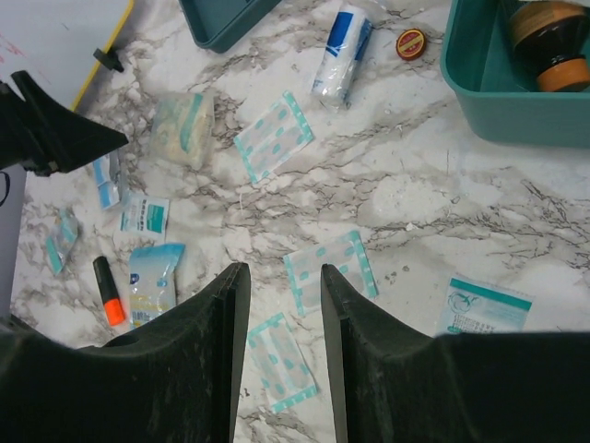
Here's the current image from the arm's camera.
Input: Estimate how much forward motion is left before the fingertips draw even with the white packet at (144, 217). Report lengths in mm. Answer in JSON.
Output: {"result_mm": 251}
Input: The white packet at (144, 217) on the left side of the tool? Answer in JSON.
Output: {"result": true}
